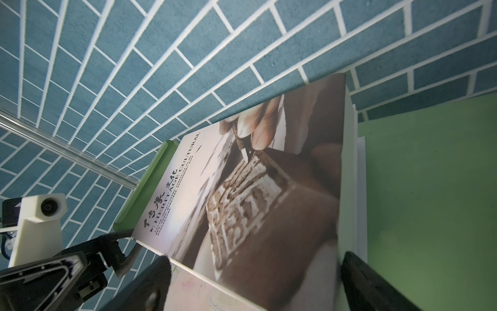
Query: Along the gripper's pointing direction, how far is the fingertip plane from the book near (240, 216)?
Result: 4.1 centimetres
